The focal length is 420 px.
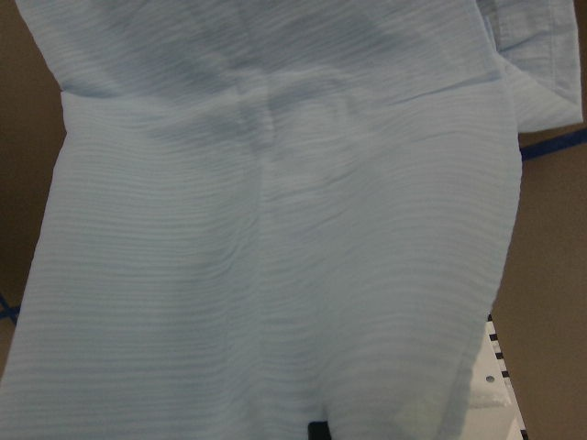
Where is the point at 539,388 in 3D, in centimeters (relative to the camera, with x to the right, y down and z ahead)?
(21.0, 14.5, 36.2)

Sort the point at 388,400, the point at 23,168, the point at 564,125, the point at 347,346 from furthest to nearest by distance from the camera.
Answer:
1. the point at 23,168
2. the point at 564,125
3. the point at 347,346
4. the point at 388,400

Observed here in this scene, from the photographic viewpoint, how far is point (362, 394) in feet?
0.628

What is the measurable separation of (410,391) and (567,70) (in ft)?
0.771

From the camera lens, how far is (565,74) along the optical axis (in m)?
0.278

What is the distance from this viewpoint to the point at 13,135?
40.2 centimetres

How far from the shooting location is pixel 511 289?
339 millimetres

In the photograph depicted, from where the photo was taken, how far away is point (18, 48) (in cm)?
36.9

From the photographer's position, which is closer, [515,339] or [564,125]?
[564,125]

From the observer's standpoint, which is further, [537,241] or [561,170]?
[537,241]

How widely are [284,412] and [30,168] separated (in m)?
0.343

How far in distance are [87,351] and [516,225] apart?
12.27 inches

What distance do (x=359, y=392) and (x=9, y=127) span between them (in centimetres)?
39.9

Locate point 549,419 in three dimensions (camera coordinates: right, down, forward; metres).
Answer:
(0.224, 0.176, 0.370)

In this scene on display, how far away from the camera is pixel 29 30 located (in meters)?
0.356

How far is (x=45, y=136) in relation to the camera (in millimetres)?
393

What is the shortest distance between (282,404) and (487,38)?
265 mm

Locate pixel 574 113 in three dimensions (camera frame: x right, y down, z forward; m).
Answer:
(0.186, -0.070, 0.280)

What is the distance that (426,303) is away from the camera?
0.228 metres

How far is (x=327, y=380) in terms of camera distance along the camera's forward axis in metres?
0.221

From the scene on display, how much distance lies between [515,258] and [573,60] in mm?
146

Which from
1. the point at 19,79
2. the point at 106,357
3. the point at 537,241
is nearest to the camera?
the point at 106,357

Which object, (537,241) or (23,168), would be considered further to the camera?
(23,168)
